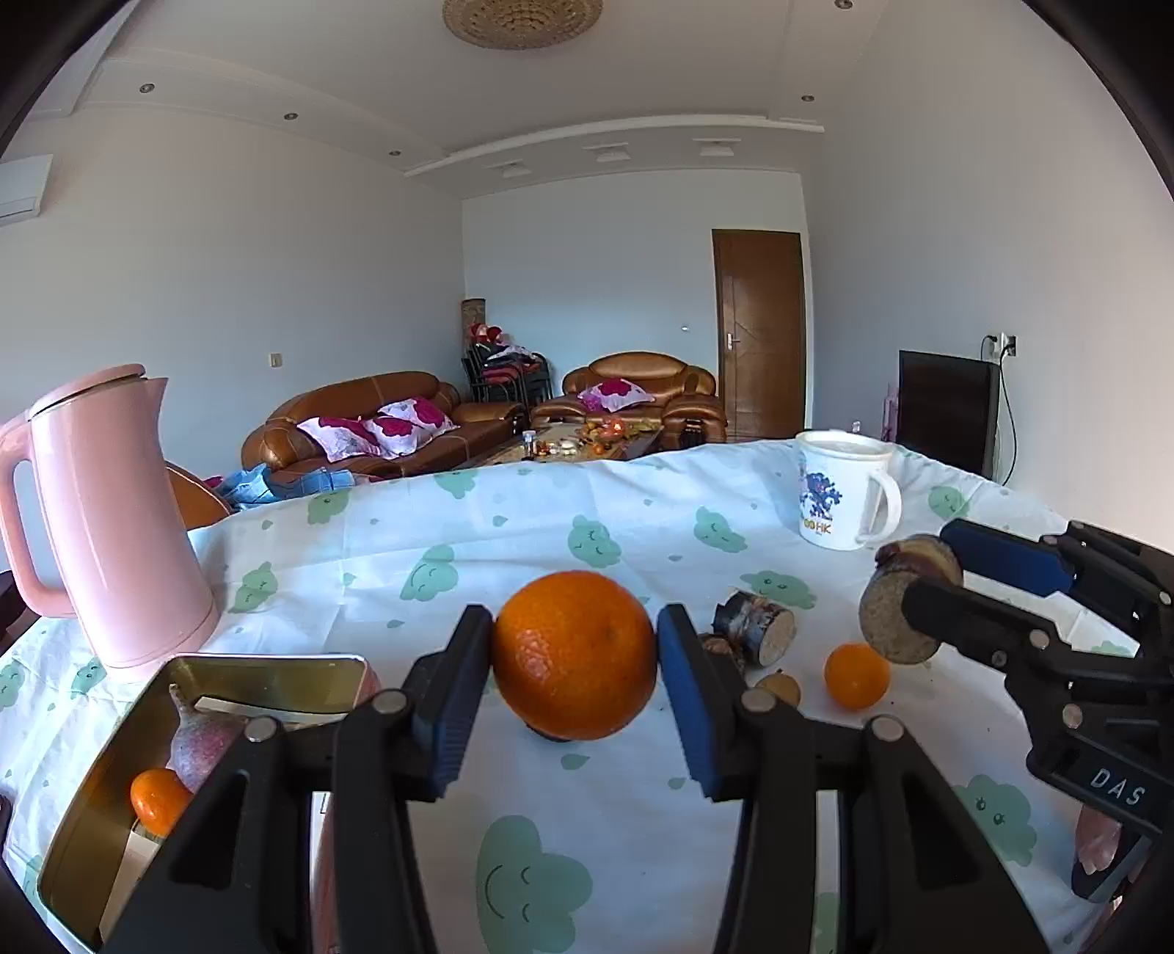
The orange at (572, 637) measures 4.1 centimetres across.
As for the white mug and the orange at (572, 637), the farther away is the white mug.
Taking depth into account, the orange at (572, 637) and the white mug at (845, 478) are 33.5 centimetres apart.
